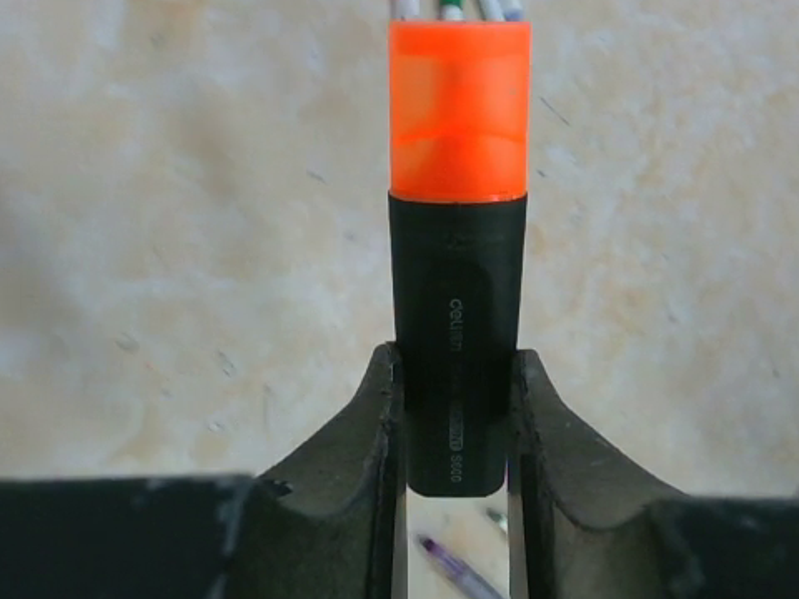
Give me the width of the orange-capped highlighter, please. 2.6 centimeters
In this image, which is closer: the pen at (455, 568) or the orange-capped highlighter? the orange-capped highlighter
